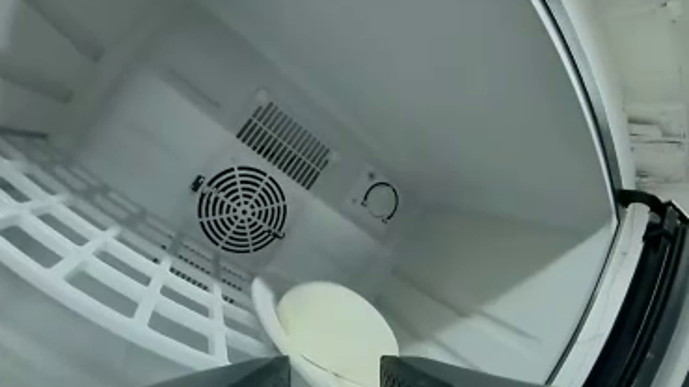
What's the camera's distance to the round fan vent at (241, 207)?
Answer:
24.8 centimetres
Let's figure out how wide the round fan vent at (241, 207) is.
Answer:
8.3 centimetres
